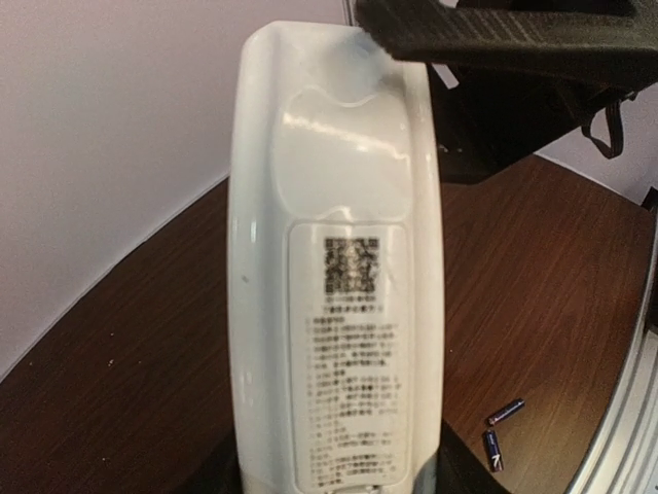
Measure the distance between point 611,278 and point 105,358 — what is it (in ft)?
2.394

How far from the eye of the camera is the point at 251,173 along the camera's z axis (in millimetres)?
66

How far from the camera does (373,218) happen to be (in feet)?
0.215

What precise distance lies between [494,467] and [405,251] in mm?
321

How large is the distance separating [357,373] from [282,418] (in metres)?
0.017

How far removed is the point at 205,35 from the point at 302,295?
0.635 metres

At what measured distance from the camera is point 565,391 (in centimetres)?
30.5

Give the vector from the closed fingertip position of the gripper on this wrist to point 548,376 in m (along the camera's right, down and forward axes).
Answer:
(0.232, 0.079, 0.227)

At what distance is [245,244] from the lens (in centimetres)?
6.5

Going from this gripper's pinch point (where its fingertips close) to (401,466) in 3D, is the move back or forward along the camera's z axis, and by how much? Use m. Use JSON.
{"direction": "back", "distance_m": 0.031}

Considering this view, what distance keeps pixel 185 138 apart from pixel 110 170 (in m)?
0.151

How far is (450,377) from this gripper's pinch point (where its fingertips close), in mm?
288

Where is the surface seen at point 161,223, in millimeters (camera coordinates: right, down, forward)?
(-325, -61, 582)

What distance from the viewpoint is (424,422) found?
0.217 feet

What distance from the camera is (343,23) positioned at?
708 millimetres

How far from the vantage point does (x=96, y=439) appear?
0.335 metres

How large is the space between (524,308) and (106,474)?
561 millimetres

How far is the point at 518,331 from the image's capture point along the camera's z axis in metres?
0.361

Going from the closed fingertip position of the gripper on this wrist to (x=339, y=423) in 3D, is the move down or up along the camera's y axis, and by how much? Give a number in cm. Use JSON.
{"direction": "up", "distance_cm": 2.1}

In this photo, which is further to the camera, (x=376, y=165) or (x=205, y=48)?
(x=205, y=48)

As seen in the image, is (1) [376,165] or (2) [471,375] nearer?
(1) [376,165]

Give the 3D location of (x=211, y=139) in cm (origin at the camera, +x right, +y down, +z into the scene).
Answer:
(-24.4, -22.7, 61.2)

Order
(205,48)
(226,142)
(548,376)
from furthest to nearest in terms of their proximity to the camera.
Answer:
(226,142), (205,48), (548,376)

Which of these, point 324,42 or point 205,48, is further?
point 205,48

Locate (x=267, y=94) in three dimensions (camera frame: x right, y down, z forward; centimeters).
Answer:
(-1.5, -3.5, 6.7)

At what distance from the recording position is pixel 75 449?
1.071ft

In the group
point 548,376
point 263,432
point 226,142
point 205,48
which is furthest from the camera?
point 226,142
